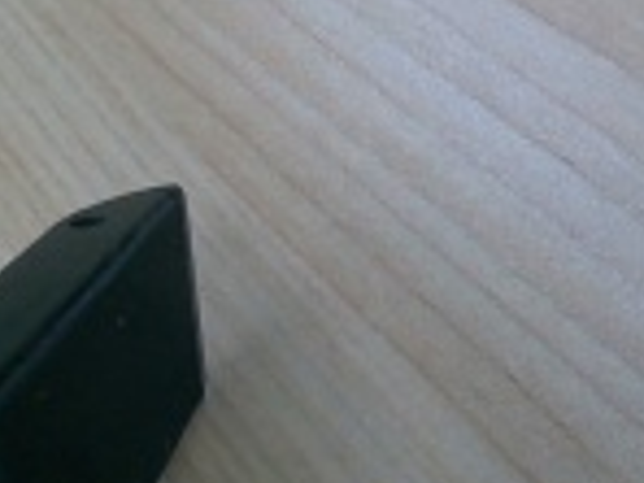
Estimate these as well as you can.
Q1. From this vantage point, how far off is the spot at (628, 328)? Answer in inches.
A1. approximately 4.0 in

Q2. Length of the straight line joining the spot at (245, 437) and the spot at (602, 450)? Answer in inches.
A2. approximately 1.5 in

Q3. I want to know how far the spot at (367, 463) is from the camera. Answer in inches.
A3. approximately 3.9 in

Q4. What is the depth value of the spot at (550, 36)? Answer in inches.
A4. approximately 4.6 in

Q5. Find the depth of the spot at (324, 437). Answer in inches.
A5. approximately 4.0 in

Q6. Please determine how far apart the spot at (367, 463) and the spot at (324, 437) are. Answer in inches.
A6. approximately 0.2 in

Q7. How far away does the spot at (245, 437) sit from the point where this was shot? Answer in inches.
A7. approximately 4.1 in

